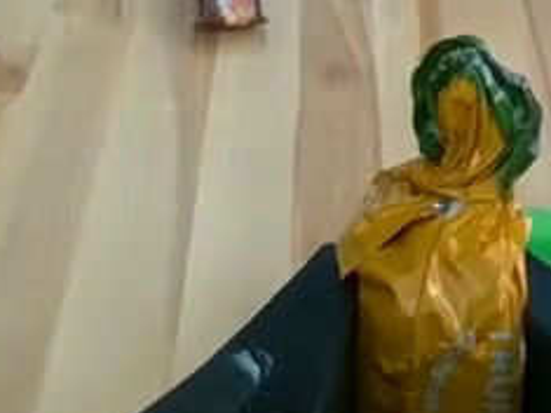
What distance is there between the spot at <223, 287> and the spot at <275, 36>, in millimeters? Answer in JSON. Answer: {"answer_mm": 161}
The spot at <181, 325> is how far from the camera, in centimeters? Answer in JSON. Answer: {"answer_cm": 31.3}
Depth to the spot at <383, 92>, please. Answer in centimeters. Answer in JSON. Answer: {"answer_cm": 40.0}
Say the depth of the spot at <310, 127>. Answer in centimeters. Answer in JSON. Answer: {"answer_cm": 38.2}
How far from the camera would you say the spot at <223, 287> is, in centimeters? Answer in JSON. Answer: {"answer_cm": 32.4}
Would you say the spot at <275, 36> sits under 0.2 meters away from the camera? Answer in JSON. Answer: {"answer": false}
